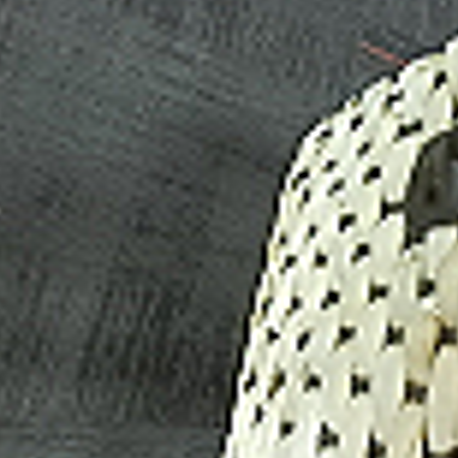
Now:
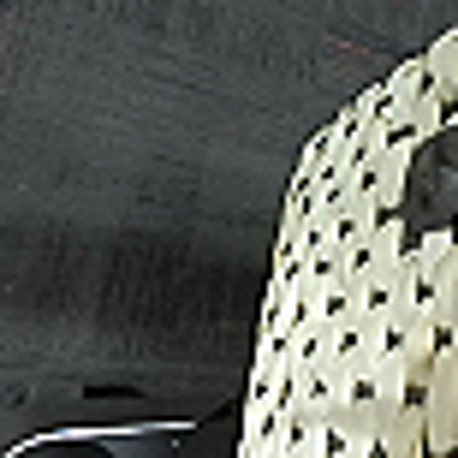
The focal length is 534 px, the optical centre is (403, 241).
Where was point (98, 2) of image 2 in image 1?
out of view
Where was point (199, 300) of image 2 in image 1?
[200, 352]
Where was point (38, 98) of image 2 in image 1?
[21, 101]
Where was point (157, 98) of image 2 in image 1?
[166, 106]
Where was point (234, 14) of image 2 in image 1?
[262, 11]
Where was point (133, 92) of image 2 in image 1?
[138, 98]
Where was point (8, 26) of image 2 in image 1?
out of view
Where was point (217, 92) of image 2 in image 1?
[236, 102]
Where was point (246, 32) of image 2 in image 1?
[274, 33]
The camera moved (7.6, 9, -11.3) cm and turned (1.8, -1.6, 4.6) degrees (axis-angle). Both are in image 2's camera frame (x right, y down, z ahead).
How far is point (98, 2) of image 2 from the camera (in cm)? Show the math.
In image 1: out of view, so can't triangulate
Depth ≈ 77.4 cm
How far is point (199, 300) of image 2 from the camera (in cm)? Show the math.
In image 1: (200, 352)
Lens distortion: small
With the camera's turn undone = (200, 352) rotated by (-1.8, 1.6, -4.6) degrees = (226, 384)
Disparity in y = 384 - 300 = 84 px
Pixels from centre = 384 - 241 = 143 px
Depth = (focal length × move down - pixels from centre × move ahead) / disparity = (534 × 9 - 143 × (-11.3)) / 84 = (4806 - (-1615.9)) / 84 = 6421.9 / 84 = 76.5 cm
